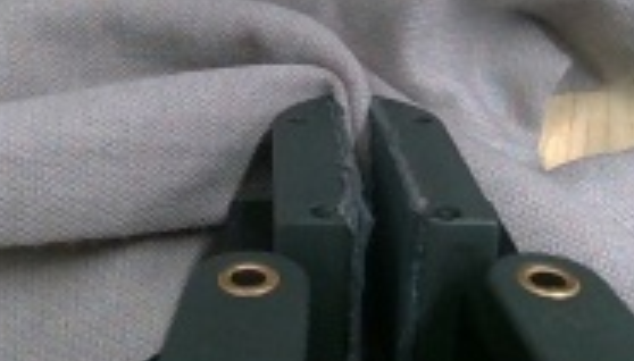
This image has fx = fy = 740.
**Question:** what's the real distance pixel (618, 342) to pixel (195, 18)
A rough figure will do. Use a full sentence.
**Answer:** Pixel (618, 342) and pixel (195, 18) are 85 millimetres apart.

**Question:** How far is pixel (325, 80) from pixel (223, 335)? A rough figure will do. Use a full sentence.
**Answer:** Measured point to point, pixel (325, 80) and pixel (223, 335) are 61 millimetres apart.

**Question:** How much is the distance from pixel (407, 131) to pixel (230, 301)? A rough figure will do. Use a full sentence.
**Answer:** Between pixel (407, 131) and pixel (230, 301), the distance is 40 millimetres.

